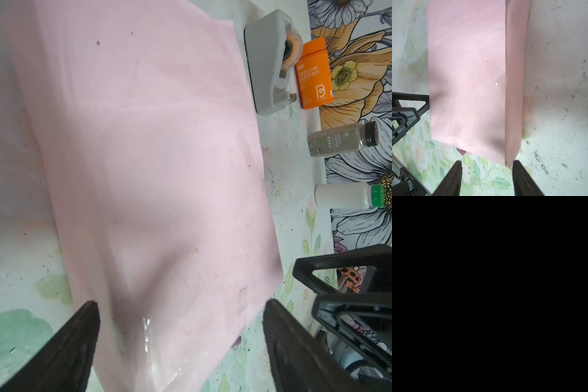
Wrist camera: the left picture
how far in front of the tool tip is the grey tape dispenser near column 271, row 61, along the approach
~0.276 metres.

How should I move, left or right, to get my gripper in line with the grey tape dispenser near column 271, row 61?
Right.

